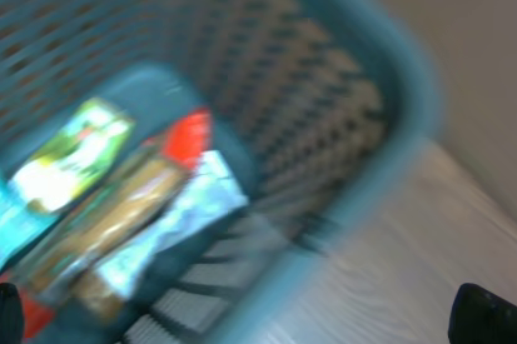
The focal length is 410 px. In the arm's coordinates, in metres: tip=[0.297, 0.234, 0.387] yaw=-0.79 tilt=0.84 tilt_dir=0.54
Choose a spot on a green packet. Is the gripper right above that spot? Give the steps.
Green packet: pixel (73, 160)
Going straight down, the gripper lands at: (138, 311)
Offset right in the picture ≈ -0.082 m
Offset up in the picture ≈ 0.150 m
Picture right, in the arm's axes = (cos(yaw), sin(yaw)) = (cos(-0.79), sin(-0.79)) = (0.704, -0.710)
Picture up, in the arm's axes = (-sin(yaw), cos(yaw)) = (0.710, 0.704)
Move = offset right × picture right + offset up × picture up = -0.082 × (0.704, -0.710) + 0.150 × (0.710, 0.704) = (0.049, 0.164) m
Goal = tip + move = (0.297, 0.234) + (0.049, 0.164) = (0.346, 0.398) m
Length of the move = √(0.049² + 0.164²) = 0.171 m
Lined up (within 0.02 m)? 0.171 ≥ 0.02, so no
